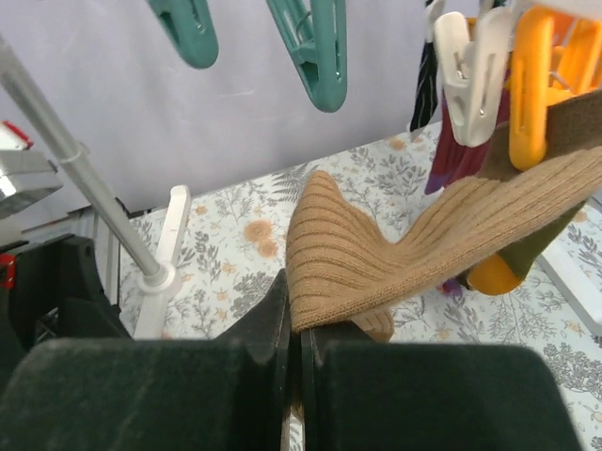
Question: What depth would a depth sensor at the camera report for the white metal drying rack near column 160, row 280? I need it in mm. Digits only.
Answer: 520

